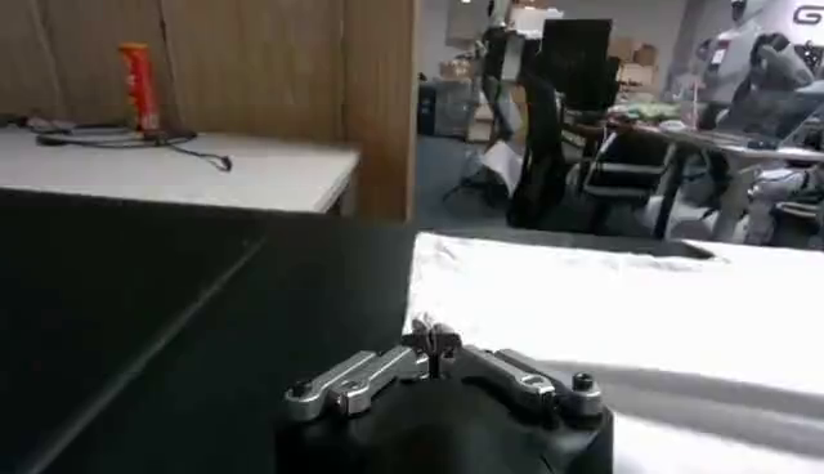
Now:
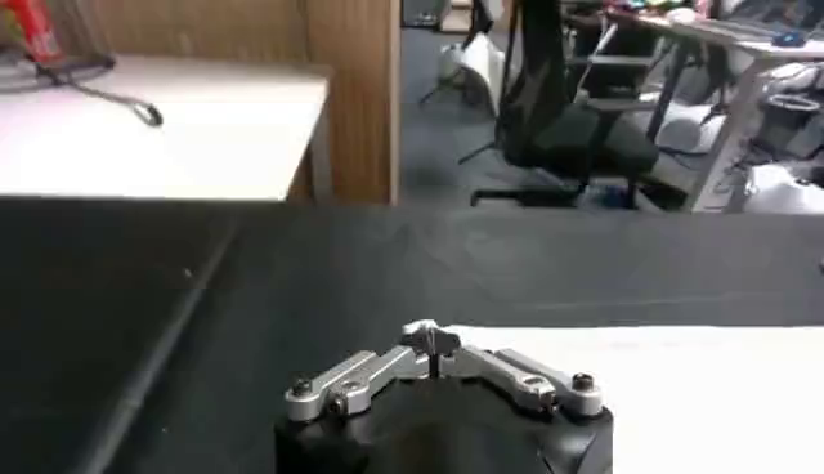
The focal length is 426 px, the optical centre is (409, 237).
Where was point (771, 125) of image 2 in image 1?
[783, 230]
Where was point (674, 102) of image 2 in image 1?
[680, 203]
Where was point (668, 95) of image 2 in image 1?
[671, 197]
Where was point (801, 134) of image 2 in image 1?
[813, 239]
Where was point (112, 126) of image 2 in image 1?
[194, 170]
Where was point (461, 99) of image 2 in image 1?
[482, 198]
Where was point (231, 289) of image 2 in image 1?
[276, 249]
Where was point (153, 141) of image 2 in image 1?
[223, 180]
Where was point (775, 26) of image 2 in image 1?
[754, 135]
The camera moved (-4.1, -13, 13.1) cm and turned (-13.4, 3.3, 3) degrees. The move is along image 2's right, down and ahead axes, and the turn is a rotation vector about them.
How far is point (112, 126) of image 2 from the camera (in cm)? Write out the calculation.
In image 1: (194, 170)
Lens distortion: small
With the camera's turn undone = (194, 170) rotated by (13.4, -3.3, -3) degrees = (140, 71)
Disparity in y = 71 - 126 = -55 px
Pixels from centre = 71 - 237 = -166 px
Depth = (focal length * move down - pixels from centre * move ahead) / disparity = (426 * (-13) - (-166) * 13.1) / (-55) = (-5538 - (-2174.6)) / (-55) = -3363.4 / (-55) = 61.2 cm
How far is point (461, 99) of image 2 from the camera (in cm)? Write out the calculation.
In image 1: (482, 198)
Lens distortion: small
With the camera's turn undone = (482, 198) rotated by (13.4, -3.3, -3) degrees = (455, 91)
Disparity in y = 91 - 99 = -8 px, too small to triangulate
Depth ≈ 350.7 cm
